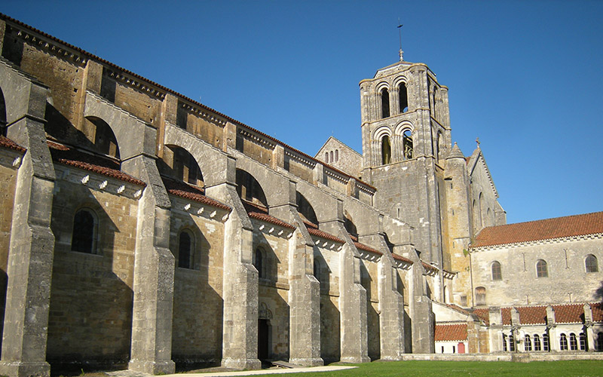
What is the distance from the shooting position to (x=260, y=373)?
20.4 metres

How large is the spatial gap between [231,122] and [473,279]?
26.0 meters

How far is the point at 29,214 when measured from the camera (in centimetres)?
1695

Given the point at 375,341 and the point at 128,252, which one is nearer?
the point at 128,252

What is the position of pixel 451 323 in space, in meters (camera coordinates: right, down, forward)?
(10.62, 9.61, 39.28)

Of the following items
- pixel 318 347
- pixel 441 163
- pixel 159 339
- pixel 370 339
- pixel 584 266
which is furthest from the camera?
pixel 441 163

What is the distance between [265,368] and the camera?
24.6 m

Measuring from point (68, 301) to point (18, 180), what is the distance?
435cm

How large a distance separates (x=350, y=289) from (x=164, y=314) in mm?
13703

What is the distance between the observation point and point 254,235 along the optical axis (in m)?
26.5

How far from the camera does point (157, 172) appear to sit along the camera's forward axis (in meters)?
22.4

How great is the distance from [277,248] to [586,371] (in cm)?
1441

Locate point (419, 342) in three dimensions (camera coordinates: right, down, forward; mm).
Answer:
(7949, 10386, 37281)

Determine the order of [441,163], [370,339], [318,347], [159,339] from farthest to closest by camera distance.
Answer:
1. [441,163]
2. [370,339]
3. [318,347]
4. [159,339]

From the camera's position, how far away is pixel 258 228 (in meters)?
26.8

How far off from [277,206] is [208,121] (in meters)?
6.81

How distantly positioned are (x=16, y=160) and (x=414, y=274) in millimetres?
28045

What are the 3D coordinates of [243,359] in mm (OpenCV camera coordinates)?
(-2389, 6981, 22625)

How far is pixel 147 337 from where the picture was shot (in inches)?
774

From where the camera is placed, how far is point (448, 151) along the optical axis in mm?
51469

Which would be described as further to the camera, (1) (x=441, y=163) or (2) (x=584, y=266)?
(1) (x=441, y=163)

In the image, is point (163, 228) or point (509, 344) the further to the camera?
point (509, 344)

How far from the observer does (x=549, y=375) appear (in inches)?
684
